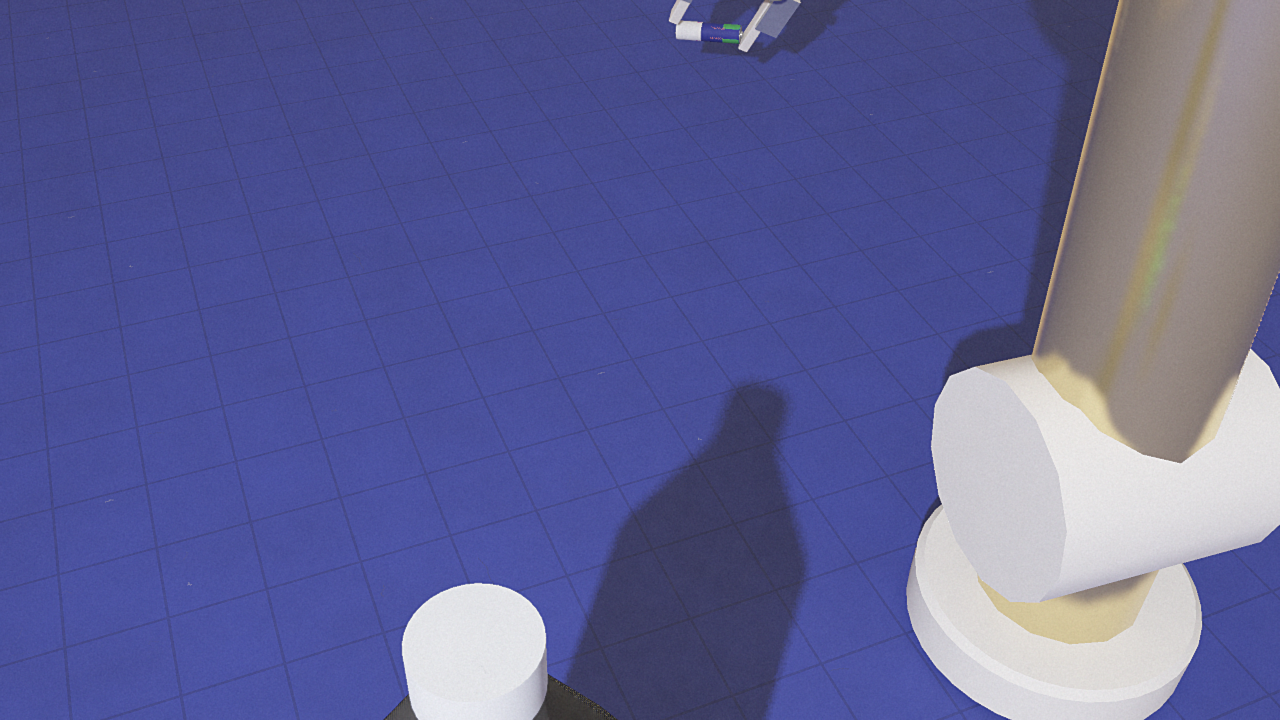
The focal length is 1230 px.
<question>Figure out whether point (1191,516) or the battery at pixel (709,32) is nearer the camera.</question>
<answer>Point (1191,516).</answer>
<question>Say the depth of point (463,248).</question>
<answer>Roughly 88.4 cm.</answer>
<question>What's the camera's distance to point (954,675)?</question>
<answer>Roughly 61.1 cm.</answer>
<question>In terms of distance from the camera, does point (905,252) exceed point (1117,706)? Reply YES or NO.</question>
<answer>YES.</answer>
